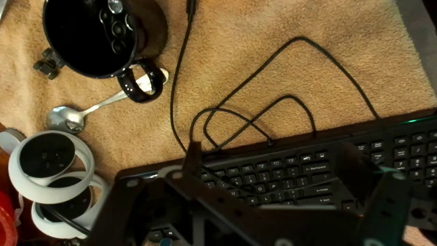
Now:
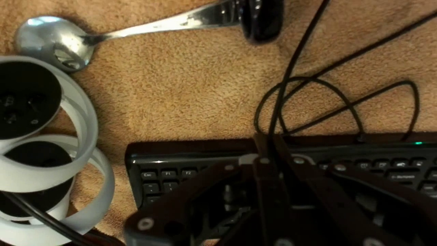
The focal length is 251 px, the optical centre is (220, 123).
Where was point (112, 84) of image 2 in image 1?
[99, 136]
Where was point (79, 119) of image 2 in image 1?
[85, 160]
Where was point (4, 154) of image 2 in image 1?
[47, 186]
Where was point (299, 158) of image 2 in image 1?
on the gripper
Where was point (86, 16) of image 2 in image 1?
[77, 102]
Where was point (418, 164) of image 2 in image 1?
[321, 155]
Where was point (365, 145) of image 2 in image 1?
[272, 147]
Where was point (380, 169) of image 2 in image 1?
[294, 164]
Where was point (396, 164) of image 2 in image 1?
[303, 159]
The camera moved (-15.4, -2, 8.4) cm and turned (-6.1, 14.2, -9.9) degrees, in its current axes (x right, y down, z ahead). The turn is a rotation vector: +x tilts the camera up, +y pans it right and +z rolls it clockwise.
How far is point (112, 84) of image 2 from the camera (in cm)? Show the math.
Same point in image 1: (99, 136)
Lens distortion: small
Corrected for the turn = (99, 136) rotated by (6.1, -14.2, 9.9) degrees = (11, 78)
Shift in x = 11 - 112 = -101 px
Pixels from centre = 11 - 220 = -209 px
Depth = (focal length × move right - pixels from centre × move ahead) / shift = (251 × (-15.4) - (-209) × 8.4) / (-101) = (-3865.4 - (-1755.6)) / (-101) = -2109.8 / (-101) = 20.9 cm
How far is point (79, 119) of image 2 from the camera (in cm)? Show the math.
Same point in image 1: (85, 160)
Lens distortion: small
Corrected for the turn = (85, 160) rotated by (6.1, -14.2, 9.9) degrees = (-11, 103)
Shift in x = -11 - 79 = -90 px
Pixels from centre = -11 - 220 = -231 px
Depth = (focal length × move right - pixels from centre × move ahead) / shift = (251 × (-15.4) - (-231) × 8.4) / (-90) = (-3865.4 - (-1940.4)) / (-90) = -1925 / (-90) = 21.4 cm
